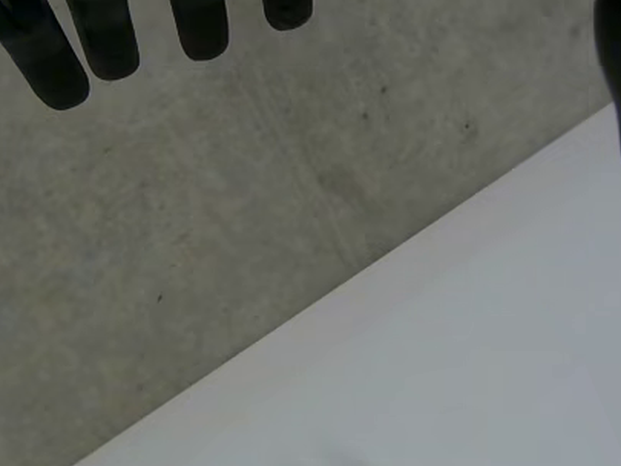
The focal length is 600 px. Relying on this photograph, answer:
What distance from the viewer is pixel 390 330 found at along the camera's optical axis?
53.9 centimetres

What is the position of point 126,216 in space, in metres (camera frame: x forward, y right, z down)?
(0.623, -0.192, -0.017)

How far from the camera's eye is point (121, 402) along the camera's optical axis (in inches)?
24.77

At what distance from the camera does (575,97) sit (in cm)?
79.5

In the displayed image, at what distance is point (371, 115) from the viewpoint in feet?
2.317

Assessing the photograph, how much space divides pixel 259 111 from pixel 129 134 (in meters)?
0.142

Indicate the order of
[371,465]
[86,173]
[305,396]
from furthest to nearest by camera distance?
[86,173] → [305,396] → [371,465]

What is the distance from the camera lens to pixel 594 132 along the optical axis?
2.432ft

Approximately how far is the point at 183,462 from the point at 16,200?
11.99 inches

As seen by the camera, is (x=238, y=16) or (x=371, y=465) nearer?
(x=371, y=465)

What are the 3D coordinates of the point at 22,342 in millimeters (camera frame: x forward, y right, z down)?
(596, -291, 111)

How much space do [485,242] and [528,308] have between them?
0.488 feet

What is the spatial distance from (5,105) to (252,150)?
0.251 meters

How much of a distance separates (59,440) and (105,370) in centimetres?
8.5

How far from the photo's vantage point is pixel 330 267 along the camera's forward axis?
697 mm

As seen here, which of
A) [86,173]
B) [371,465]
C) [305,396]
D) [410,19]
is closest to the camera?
[371,465]

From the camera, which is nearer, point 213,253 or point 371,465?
point 371,465

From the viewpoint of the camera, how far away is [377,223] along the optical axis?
0.714m

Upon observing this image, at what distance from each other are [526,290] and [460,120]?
0.314 metres

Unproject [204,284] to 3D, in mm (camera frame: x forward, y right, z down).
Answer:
(652, -115, 56)

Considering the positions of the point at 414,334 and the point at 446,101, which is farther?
the point at 446,101

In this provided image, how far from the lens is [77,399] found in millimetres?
615

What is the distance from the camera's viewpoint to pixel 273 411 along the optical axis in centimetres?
51.0
